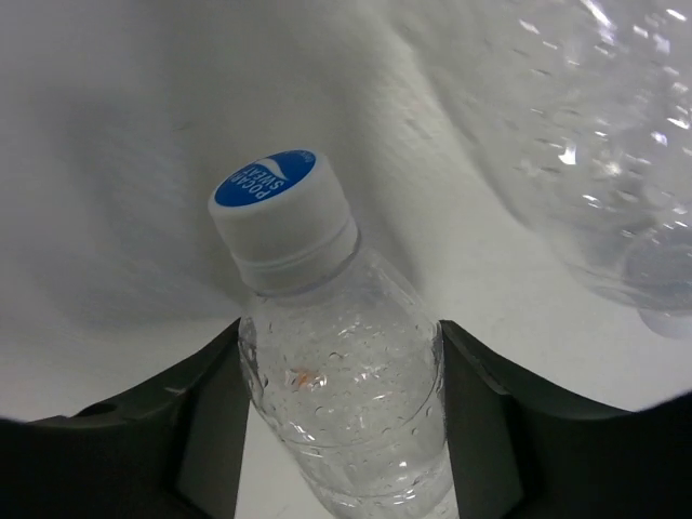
pixel x=37, y=230 z distance from camera (inches): 4.9
closer: pixel x=23, y=263 or pixel x=70, y=381: pixel x=23, y=263
more remote of pixel x=269, y=16 and pixel x=338, y=315: pixel x=338, y=315
viewer distance to pixel x=300, y=123 (inches): 4.8
pixel x=384, y=226 camera depth (inches): 5.7
estimated 3D distance, pixel x=384, y=226 to pixel x=70, y=381 (inches): 5.2
